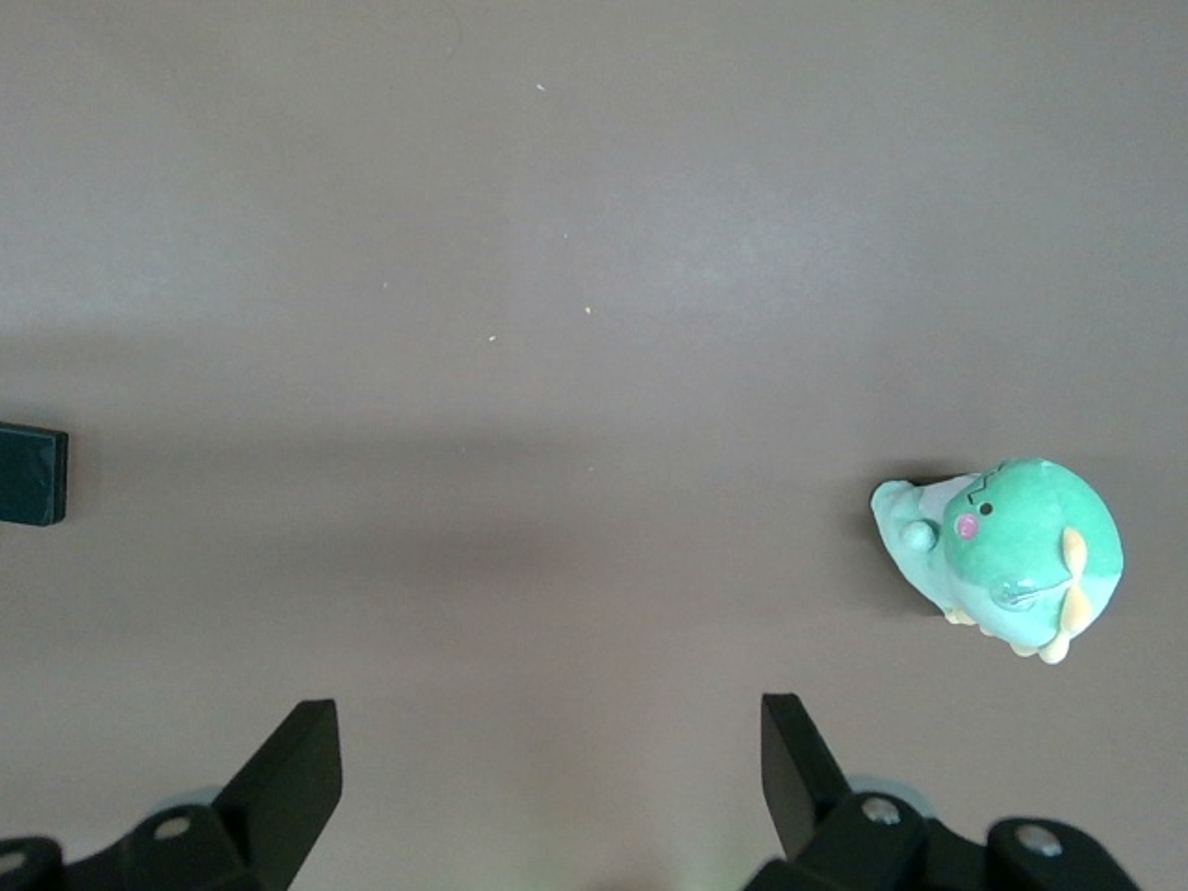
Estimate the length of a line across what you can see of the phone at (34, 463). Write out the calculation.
Actual size ~ 8.6 cm
Edges: (34, 427), (34, 526)
Size in pixels = 526 - 427 = 99 px
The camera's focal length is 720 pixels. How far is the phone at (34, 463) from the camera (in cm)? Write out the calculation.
Depth = focal length * actual size / size in pixels = 720 * 8.6 / 99 = 62.5 cm
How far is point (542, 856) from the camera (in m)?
0.674
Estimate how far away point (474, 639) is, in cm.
64.2
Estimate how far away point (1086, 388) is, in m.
0.595
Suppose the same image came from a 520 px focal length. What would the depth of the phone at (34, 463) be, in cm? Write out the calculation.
Depth = focal length * actual size / size in pixels = 520 * 8.6 / 99 = 45.2 cm
